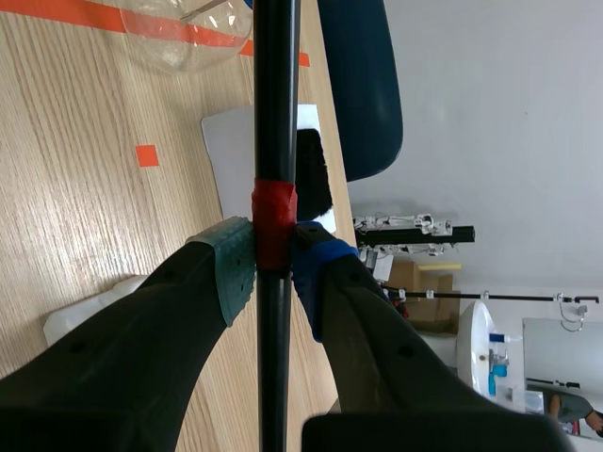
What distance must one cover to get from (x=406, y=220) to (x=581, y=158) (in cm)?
82.8

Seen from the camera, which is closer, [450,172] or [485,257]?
[450,172]

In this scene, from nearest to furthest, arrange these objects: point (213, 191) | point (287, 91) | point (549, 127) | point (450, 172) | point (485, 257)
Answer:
point (287, 91), point (213, 191), point (549, 127), point (450, 172), point (485, 257)

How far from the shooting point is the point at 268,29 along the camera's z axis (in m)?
0.10

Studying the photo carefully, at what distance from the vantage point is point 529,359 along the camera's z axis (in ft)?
8.33

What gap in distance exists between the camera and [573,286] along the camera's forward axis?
228.8 cm

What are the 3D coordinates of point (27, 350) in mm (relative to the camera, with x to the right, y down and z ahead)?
(-190, 86, 246)

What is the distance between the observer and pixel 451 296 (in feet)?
6.12

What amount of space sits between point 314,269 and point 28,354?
25.3 cm

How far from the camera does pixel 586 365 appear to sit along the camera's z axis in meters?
2.38

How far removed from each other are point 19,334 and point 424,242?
1976 millimetres

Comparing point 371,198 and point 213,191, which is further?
point 371,198

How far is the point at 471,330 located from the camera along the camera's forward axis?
2.19 metres

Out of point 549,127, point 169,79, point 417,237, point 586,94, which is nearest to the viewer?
point 169,79

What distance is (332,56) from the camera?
26.69 inches

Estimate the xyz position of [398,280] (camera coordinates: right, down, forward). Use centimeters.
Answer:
(62.0, 38.5, 252.3)

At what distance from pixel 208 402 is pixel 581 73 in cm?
153.9

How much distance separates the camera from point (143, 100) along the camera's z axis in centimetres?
32.8

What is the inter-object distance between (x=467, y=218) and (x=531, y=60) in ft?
3.08

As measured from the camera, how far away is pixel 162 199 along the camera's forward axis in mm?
342

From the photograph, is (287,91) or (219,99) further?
(219,99)

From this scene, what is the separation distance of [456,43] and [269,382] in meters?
1.45

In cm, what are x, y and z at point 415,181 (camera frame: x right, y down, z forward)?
(55.3, -21.9, 189.4)
